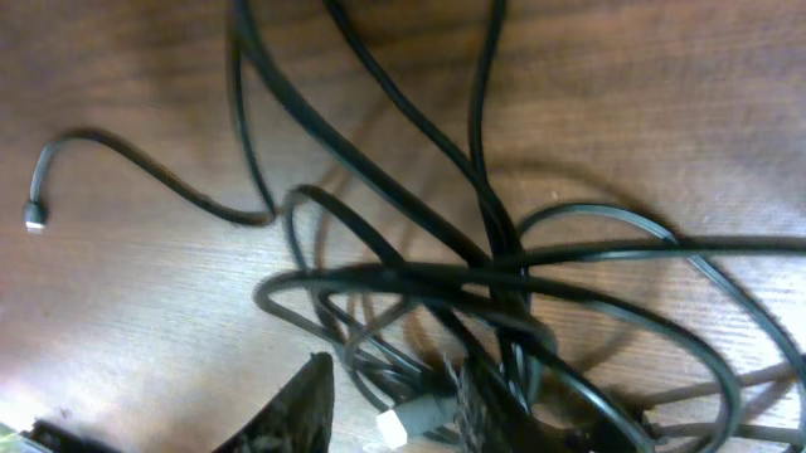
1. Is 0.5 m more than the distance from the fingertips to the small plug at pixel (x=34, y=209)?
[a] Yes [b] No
[a]
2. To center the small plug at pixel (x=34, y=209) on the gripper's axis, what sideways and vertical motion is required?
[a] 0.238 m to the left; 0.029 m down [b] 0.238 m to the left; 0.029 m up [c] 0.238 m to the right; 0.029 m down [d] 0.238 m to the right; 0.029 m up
[a]
